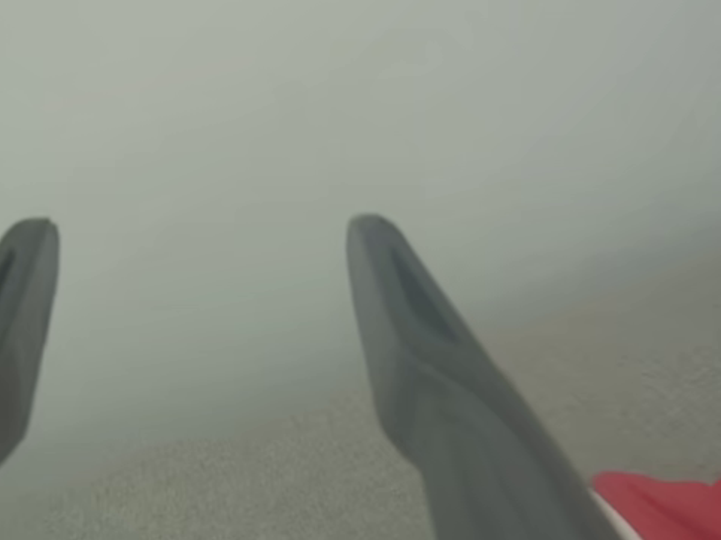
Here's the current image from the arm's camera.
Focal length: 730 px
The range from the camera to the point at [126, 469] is 15 in.
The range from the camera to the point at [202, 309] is 20 in.
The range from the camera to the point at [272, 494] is 14 in.
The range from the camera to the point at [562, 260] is 25 in.
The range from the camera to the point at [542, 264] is 24 in.
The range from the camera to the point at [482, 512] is 3 in.
